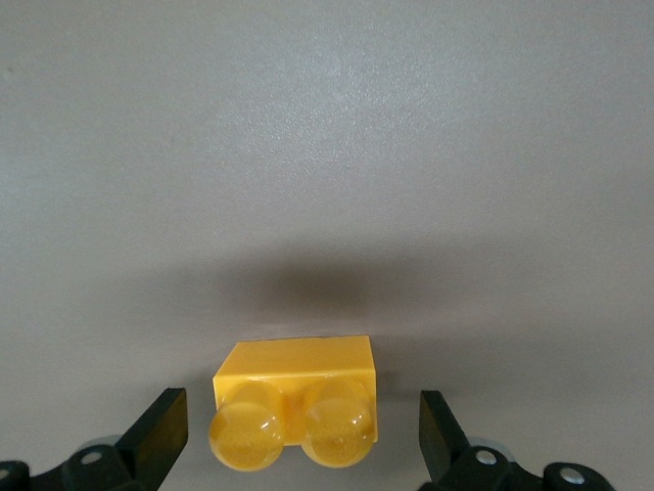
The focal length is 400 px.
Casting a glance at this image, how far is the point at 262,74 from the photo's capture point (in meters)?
0.163

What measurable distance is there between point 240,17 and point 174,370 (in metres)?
0.156

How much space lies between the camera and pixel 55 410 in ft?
0.612

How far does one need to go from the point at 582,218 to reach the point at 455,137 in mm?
66

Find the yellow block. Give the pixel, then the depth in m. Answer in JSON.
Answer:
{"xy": [296, 404], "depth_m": 0.140}

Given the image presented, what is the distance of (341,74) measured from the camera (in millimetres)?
163

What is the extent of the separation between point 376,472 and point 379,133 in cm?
15.8

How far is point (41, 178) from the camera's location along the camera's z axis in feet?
0.559

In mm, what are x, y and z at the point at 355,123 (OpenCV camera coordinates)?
(10, -53, 166)

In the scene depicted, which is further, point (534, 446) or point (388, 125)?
point (534, 446)

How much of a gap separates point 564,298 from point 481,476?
109 millimetres

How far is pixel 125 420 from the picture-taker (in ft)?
0.614

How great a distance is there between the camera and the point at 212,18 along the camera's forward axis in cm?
16.0

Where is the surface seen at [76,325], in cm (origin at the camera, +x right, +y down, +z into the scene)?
(-11.7, 3.5, 18.0)

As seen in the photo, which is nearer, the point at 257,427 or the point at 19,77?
the point at 257,427

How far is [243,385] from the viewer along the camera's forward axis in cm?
14.0

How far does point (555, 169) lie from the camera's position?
0.167m
